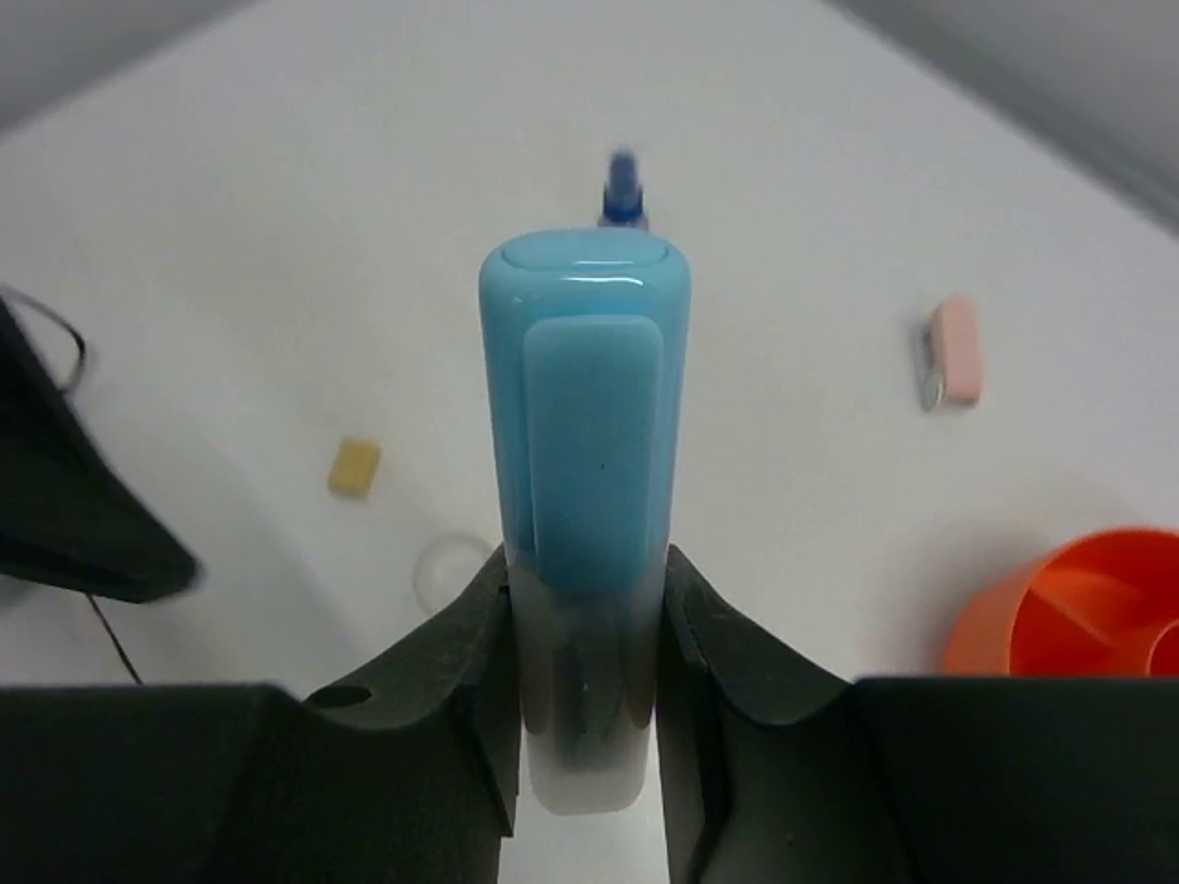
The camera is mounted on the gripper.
(1) Which has the narrower real-world width, the pink eraser located at x=953, y=350 or the tan eraser located at x=354, y=466?
Solution: The tan eraser.
(2) Which horizontal direction does the tub located at x=1087, y=608 take toward the bottle in this image, right or left?
Solution: Left.
(3) With respect to the camera, is the tube moved farther or closer when it's brought to the tub located at x=1087, y=608?
Solution: Farther.
(4) If the robot picked up the tan eraser located at x=354, y=466, would it need to carry it left or right to reach the pink eraser located at x=953, y=350?
Solution: Right.
(5) Pick the tub located at x=1087, y=608 as your reference: is the tube to the left or to the right in the frame?
Solution: Left.
(6) depth check: moving the tube to the tan eraser located at x=354, y=466, does it go closer to the camera or farther from it?
Solution: Farther.
(7) Relative to the photo, should the pink eraser located at x=953, y=350 be pushed down or up so it arrives at the tub located at x=1087, y=608?
Solution: Down.
(8) As seen in the frame, should the tub located at x=1087, y=608 be carried up or down to reach the tan eraser located at x=354, y=466?
Solution: Up.
